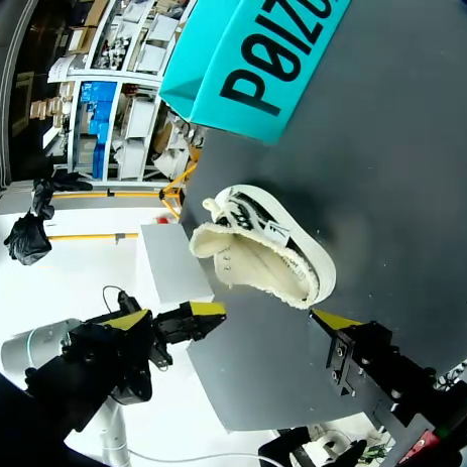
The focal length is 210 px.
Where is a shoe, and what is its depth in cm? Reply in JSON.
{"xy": [261, 253], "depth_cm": 29.7}
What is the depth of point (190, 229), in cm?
63.6
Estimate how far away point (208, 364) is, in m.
0.587
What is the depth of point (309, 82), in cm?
24.8
